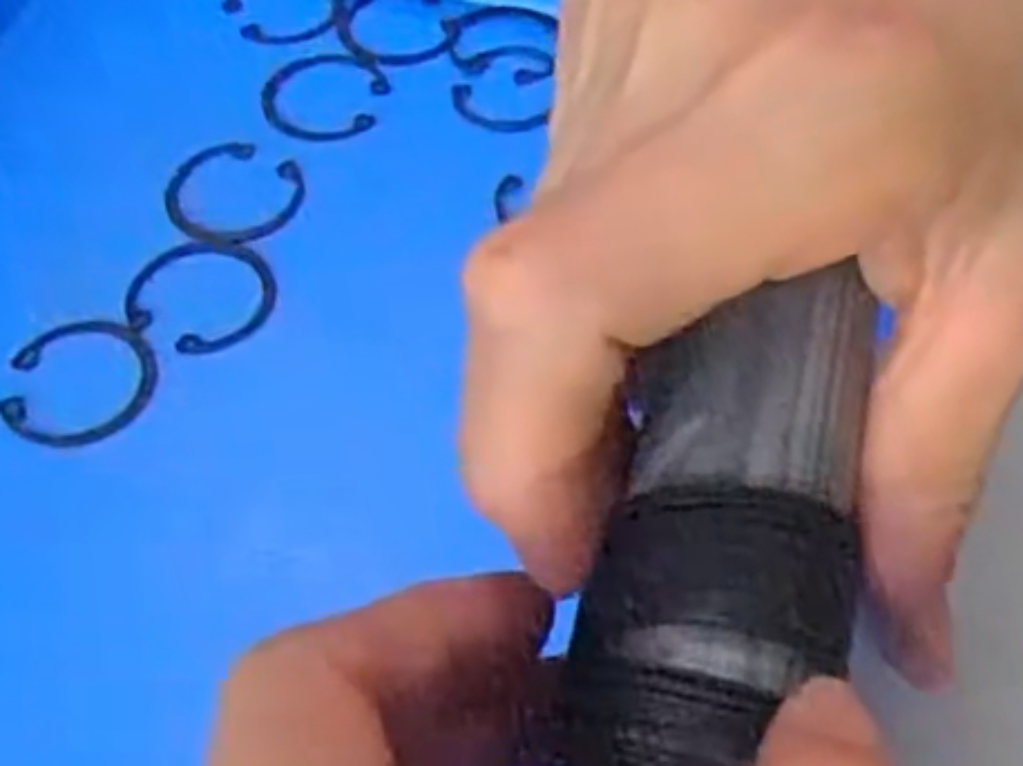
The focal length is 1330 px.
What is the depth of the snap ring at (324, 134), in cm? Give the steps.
Edge pixels: (260, 91), (389, 91)
Actual span ~ 3.7 cm
Apparent span = 389 - 260 = 129 px
Distance from the camera = focal length * actual span / apparent span = 1330 * 3.7 / 129 = 38.1 cm
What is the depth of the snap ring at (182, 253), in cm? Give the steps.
Edge pixels: (124, 296), (278, 295)
Actual span ~ 3.9 cm
Apparent span = sqrt((278 - 124)**2 + (296 - 295)**2) = 154 px
Distance from the camera = focal length * actual span / apparent span = 1330 * 3.9 / 154 = 33.7 cm
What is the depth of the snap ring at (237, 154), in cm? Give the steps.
Edge pixels: (163, 194), (305, 194)
Actual span ~ 3.8 cm
Apparent span = 305 - 163 = 142 px
Distance from the camera = focal length * actual span / apparent span = 1330 * 3.8 / 142 = 35.6 cm
